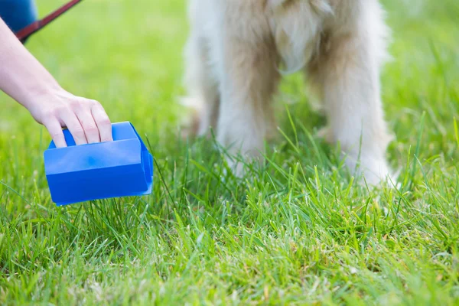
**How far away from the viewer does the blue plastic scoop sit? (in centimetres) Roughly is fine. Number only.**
104

